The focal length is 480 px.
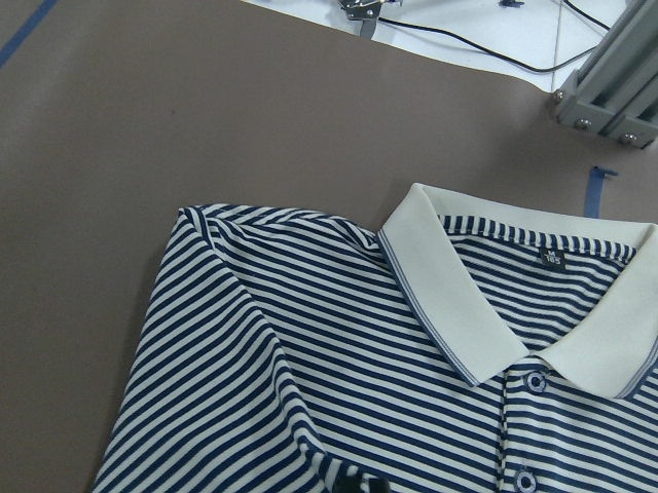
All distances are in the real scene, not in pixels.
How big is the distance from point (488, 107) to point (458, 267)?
0.441ft

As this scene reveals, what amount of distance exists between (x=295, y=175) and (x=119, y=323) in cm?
13.2

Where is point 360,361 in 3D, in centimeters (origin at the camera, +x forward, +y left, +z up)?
(25.0, -1.6, -5.8)

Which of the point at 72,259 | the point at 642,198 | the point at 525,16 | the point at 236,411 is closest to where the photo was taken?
the point at 236,411

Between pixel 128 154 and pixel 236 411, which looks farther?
pixel 128 154

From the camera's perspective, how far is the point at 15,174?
277mm

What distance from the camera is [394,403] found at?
241 millimetres

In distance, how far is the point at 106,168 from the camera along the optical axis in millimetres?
285

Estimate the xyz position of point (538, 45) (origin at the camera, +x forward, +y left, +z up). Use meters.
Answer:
(0.532, -0.233, 0.227)

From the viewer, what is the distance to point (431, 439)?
0.235 meters

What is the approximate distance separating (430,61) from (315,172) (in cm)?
13.3

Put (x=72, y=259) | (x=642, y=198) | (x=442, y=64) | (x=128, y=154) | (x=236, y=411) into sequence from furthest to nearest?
(x=442, y=64) → (x=642, y=198) → (x=128, y=154) → (x=72, y=259) → (x=236, y=411)

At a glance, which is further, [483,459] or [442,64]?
[442,64]

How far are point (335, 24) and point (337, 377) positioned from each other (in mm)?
401

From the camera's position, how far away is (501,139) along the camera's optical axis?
0.328 metres

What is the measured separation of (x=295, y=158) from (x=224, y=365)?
0.137 m

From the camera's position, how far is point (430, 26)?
525 millimetres

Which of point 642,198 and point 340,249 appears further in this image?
point 642,198

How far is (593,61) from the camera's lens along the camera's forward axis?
0.997 ft

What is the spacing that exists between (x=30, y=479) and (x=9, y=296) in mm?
91

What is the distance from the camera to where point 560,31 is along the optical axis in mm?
547

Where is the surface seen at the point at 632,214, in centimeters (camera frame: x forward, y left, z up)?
(31.5, -20.0, 2.3)

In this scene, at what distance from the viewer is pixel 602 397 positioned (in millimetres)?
258
